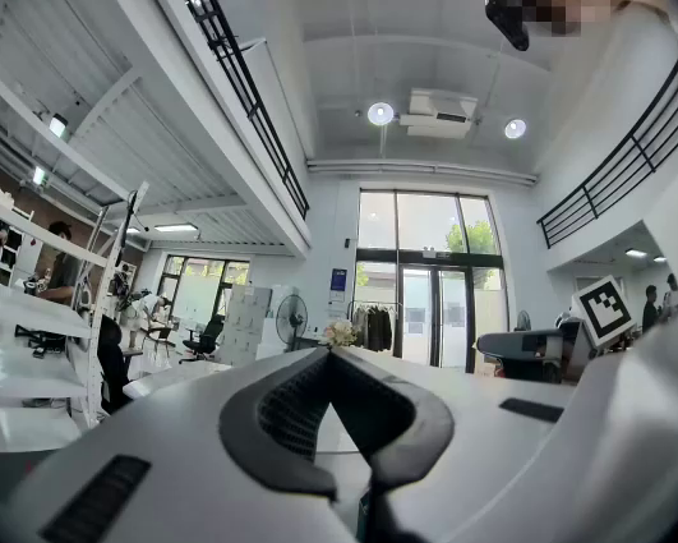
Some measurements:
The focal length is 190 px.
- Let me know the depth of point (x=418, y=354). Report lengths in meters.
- 3.796 meters
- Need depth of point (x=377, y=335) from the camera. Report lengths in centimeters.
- 339.7 centimeters
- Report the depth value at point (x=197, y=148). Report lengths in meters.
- 1.629 meters
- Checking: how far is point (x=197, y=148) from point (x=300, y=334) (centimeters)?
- 338.4 centimeters
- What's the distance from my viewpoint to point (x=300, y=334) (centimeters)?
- 360.9 centimeters
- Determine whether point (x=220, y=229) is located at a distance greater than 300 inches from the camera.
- Nope
